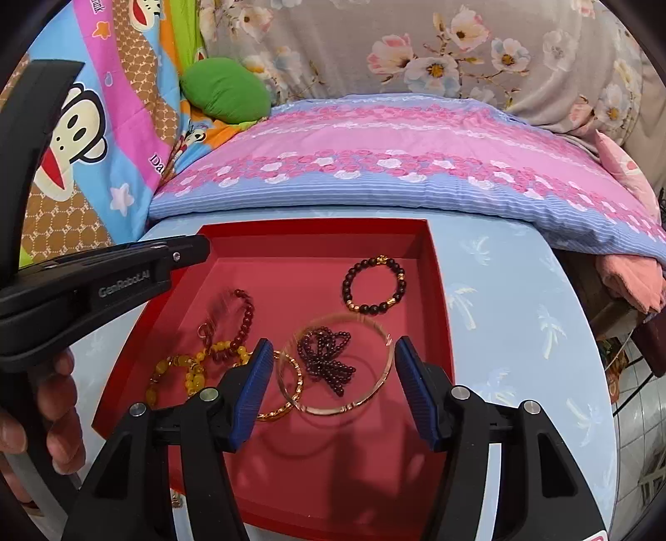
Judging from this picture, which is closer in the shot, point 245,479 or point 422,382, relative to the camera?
point 422,382

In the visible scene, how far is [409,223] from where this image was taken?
22.3 centimetres

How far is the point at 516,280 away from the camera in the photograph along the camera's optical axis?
21.6 cm

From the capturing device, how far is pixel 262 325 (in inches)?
8.55

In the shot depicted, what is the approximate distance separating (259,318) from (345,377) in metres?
0.096

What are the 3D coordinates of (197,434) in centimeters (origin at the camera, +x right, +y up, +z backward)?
(-3.8, -4.3, -5.5)

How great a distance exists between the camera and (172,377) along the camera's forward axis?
0.183 meters

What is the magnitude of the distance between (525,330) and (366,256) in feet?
0.560

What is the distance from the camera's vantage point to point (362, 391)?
0.552 feet

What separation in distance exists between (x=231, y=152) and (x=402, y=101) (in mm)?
635

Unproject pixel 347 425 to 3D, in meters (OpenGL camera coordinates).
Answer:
(0.009, -0.097, -0.152)

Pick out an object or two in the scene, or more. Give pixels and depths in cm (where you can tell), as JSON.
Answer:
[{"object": "dark red bead bracelet", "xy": [246, 316]}, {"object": "gold twisted bangle", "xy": [287, 404]}, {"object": "thin gold bangle", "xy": [337, 366]}, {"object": "red tray", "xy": [437, 291], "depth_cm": 17.0}]

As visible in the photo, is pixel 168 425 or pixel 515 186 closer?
pixel 168 425

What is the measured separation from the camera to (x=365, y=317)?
20.9 centimetres

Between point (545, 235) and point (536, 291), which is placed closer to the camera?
point (536, 291)

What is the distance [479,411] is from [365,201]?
0.293 metres

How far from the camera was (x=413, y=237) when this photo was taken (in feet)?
0.765

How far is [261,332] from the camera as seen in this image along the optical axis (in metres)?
0.212
